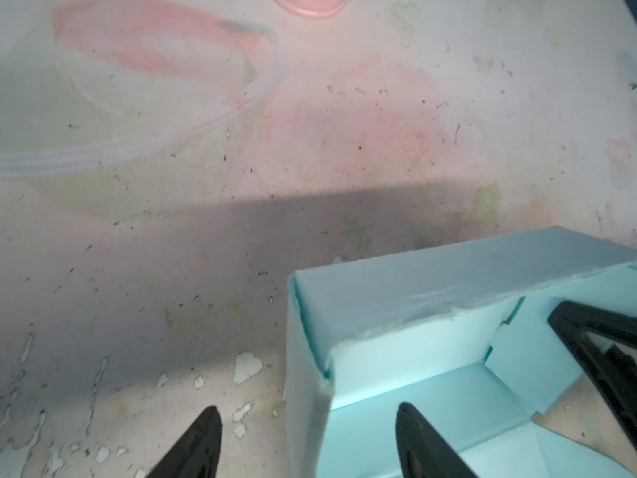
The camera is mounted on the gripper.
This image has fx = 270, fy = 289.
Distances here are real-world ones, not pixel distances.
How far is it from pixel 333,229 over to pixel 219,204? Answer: 94 mm
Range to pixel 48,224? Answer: 180 mm
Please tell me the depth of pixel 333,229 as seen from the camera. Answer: 229 mm
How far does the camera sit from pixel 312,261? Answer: 217 mm
